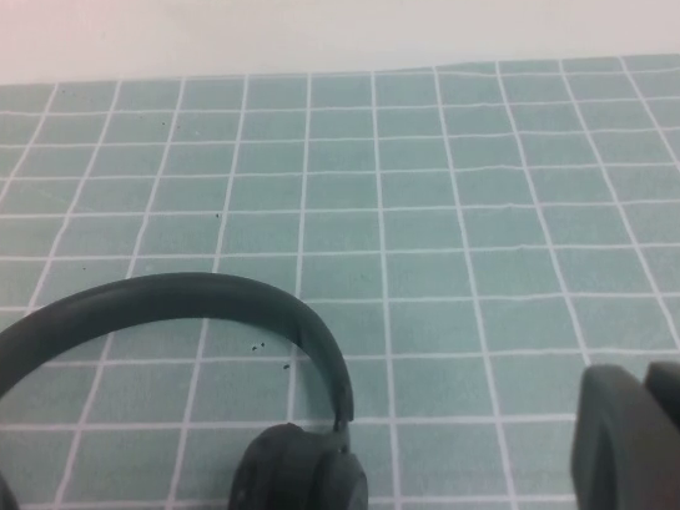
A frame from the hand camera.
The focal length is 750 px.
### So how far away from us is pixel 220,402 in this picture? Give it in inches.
15.5 in

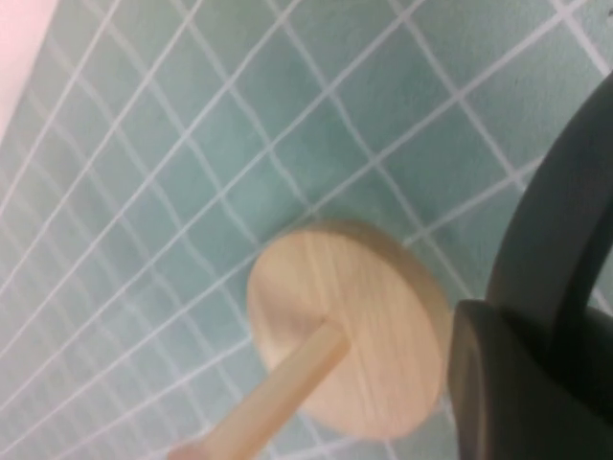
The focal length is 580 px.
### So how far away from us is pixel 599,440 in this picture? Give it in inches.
2.6 in

